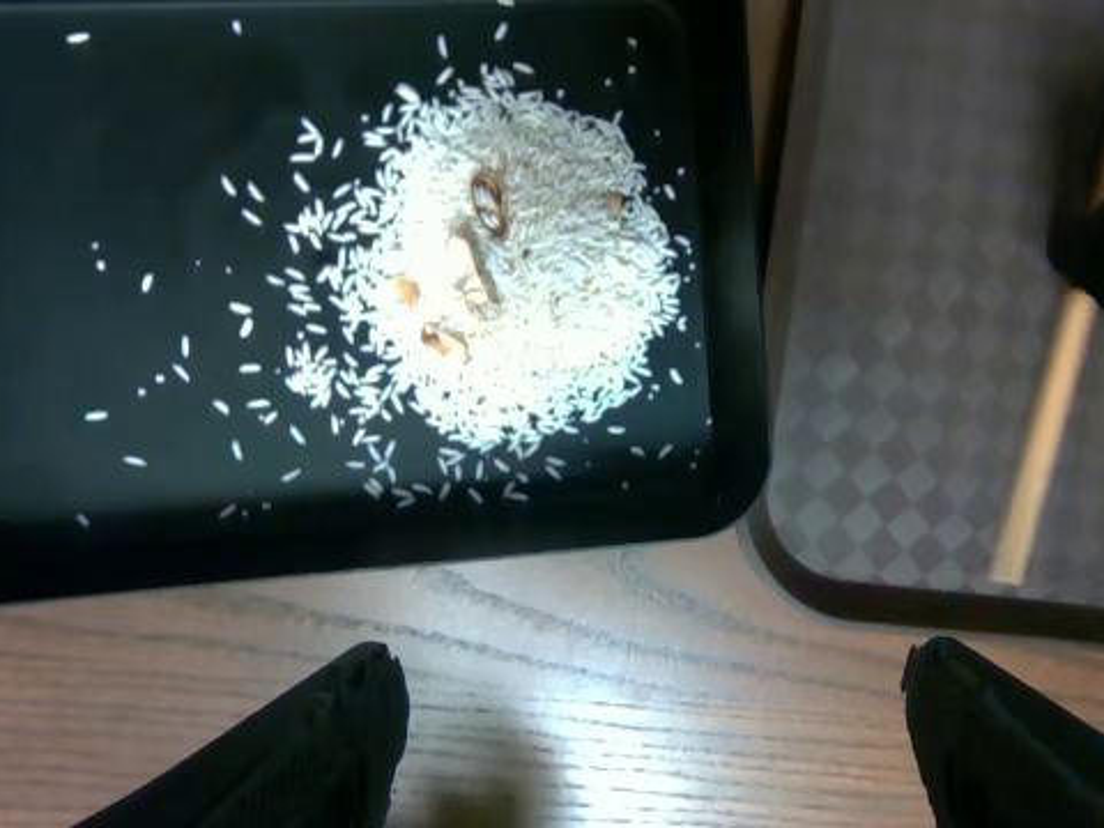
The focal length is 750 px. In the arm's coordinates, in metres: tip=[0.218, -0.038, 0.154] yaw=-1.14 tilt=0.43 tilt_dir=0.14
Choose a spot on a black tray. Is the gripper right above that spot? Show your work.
Black tray: at (74, 139)
Going straight down, the gripper lands at: (582, 491)
Gap right in the picture: about -0.163 m
Gap up in the picture: about 0.113 m
Picture right, in the arm's axes = (cos(yaw), sin(yaw)) = (cos(-1.14), sin(-1.14)) = (0.418, -0.909)
Picture up, in the arm's axes = (-sin(yaw), cos(yaw)) = (0.909, 0.418)
Move = gap right * picture right + gap up * picture up = -0.163 * (0.418, -0.909) + 0.113 * (0.909, 0.418) = (0.035, 0.195) m
Target = tip + move = (0.218, -0.038) + (0.035, 0.195) = (0.253, 0.157) m
Length of the move = sqrt(0.035^2 + 0.195^2) = 0.198 m
Lined up (within 0.02 m)? 0.198 >= 0.02, so no
